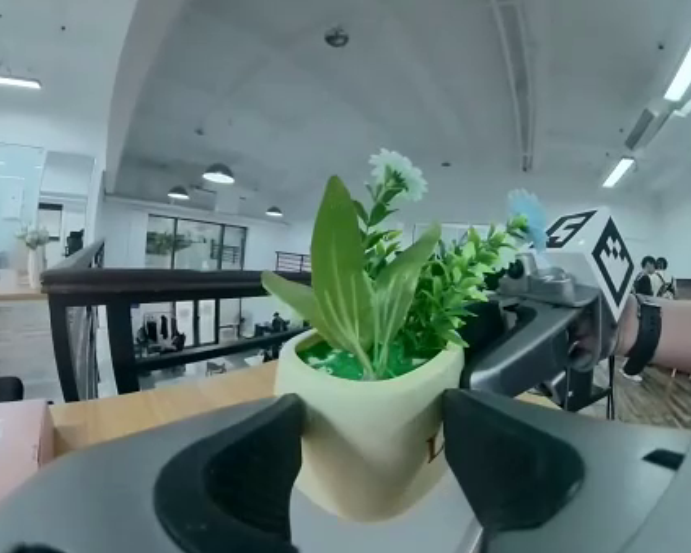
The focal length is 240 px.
Q1. What is the depth value of the spot at (x=434, y=93) in m? Reply in plain English.
A1. Roughly 2.95m from the viewpoint.

Q2. Can the camera see the pot right now?
A2. yes

Q3. What's the camera's distance to the spot at (x=240, y=162) in m? Reply in plain English.
A3. Approximately 5.84m.

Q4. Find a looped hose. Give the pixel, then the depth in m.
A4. I don't see a looped hose.

